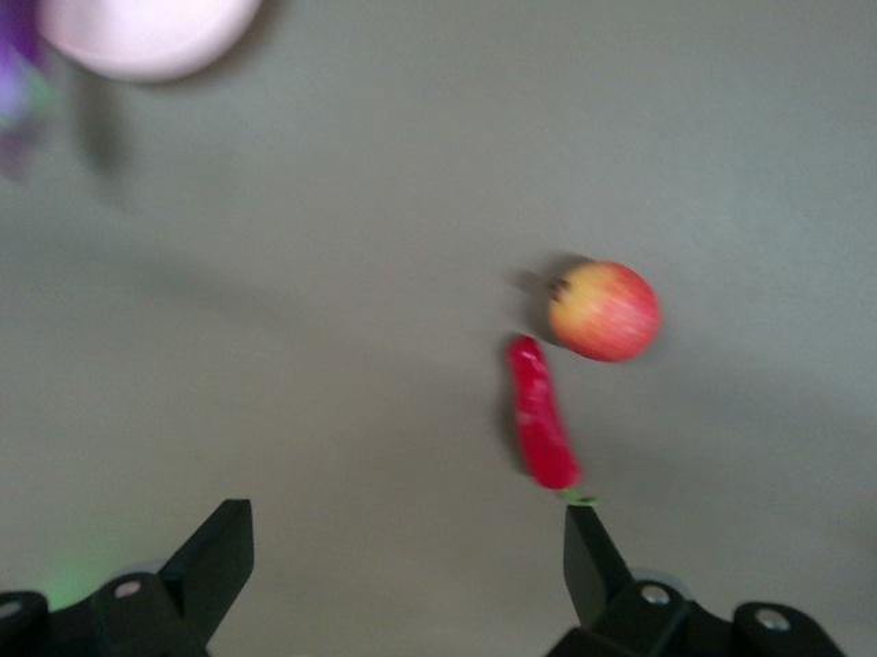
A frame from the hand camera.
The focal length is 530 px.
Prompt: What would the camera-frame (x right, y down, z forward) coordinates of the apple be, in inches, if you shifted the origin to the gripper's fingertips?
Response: [4.9, -3.1, 8.1]

